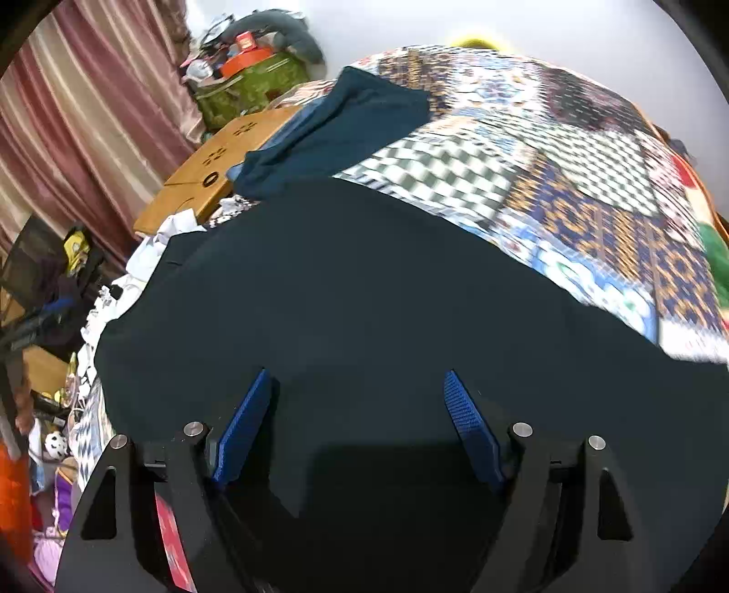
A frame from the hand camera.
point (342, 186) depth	20.9 cm
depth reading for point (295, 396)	11.8 cm
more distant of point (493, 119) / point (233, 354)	point (493, 119)
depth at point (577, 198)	22.8 cm
